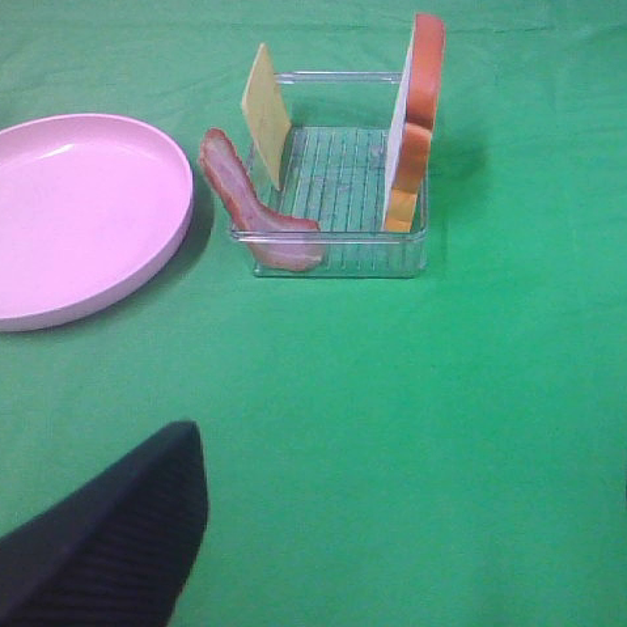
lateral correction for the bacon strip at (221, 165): left
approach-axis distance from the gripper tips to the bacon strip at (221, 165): 32.5 centimetres
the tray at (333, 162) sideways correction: 5.4 centimetres to the left
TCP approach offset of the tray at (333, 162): 44.3 centimetres
